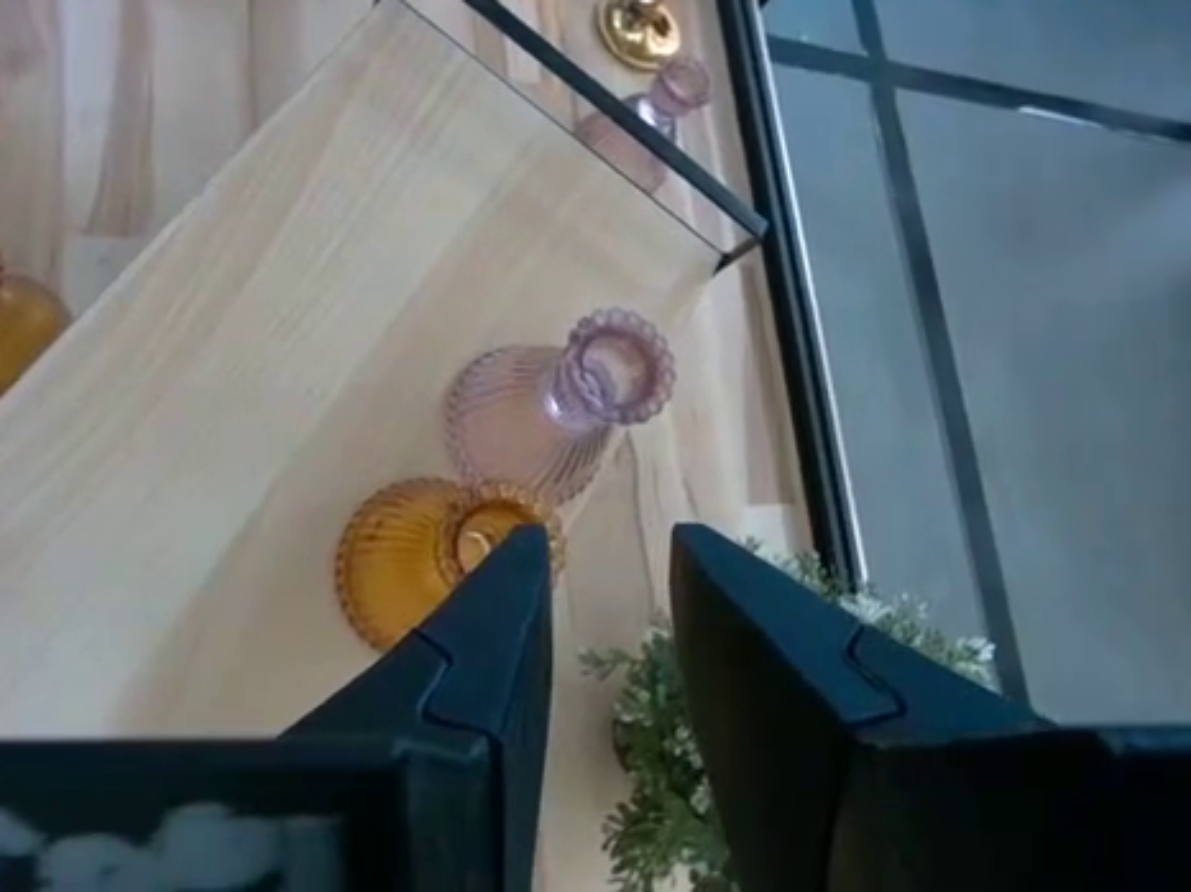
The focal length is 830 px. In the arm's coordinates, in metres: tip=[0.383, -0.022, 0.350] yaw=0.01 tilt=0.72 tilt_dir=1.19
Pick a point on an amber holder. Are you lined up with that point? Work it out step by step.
Amber holder: at (433, 558)
Going straight down, the gripper lands at: (389, 646)
Offset right in the picture ≈ 0.007 m
Offset up in the picture ≈ 0.027 m
Picture right, in the arm's axes = (cos(yaw), sin(yaw)) = (cos(0.01), sin(0.01)) = (1.000, 0.010)
Picture up, in the arm's axes = (-sin(yaw), cos(yaw)) = (-0.010, 1.000)
Move = offset right × picture right + offset up × picture up = 0.007 × (1.000, 0.010) + 0.027 × (-0.010, 1.000) = (0.007, 0.027) m
Goal = tip + move = (0.383, -0.022) + (0.007, 0.027) = (0.390, 0.005) m
Length of the move = √(0.007² + 0.027²) = 0.028 m
Lined up (within 0.02 m)? 0.028 ≥ 0.02, so no
